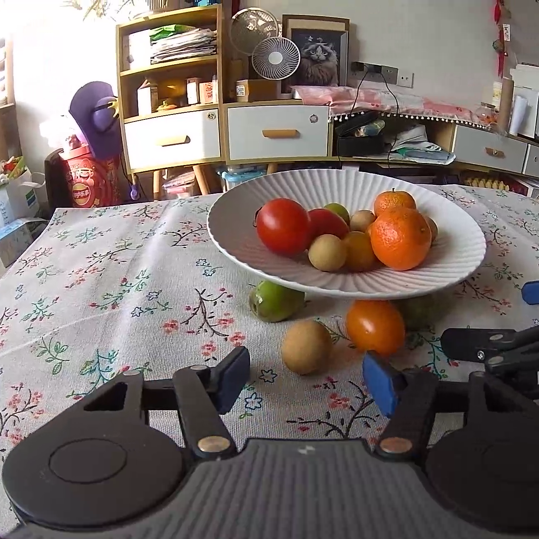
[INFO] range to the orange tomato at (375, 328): 6 inches
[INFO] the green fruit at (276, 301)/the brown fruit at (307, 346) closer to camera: The brown fruit
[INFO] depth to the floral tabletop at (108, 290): 8 inches
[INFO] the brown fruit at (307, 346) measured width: 1 inch
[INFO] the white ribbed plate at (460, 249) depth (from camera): 8 inches
